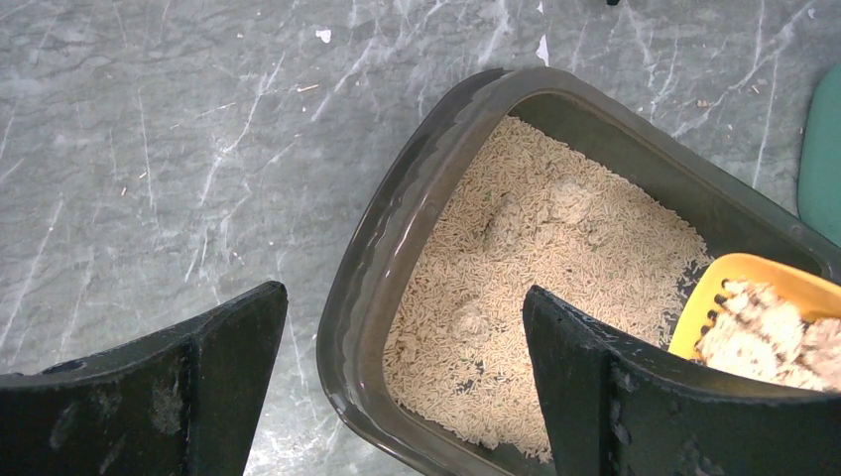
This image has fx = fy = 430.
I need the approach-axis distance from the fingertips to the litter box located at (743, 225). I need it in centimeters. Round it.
12 cm

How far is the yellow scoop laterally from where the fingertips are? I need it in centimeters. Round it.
right 18 cm

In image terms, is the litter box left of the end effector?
no

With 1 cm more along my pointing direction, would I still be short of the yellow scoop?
yes

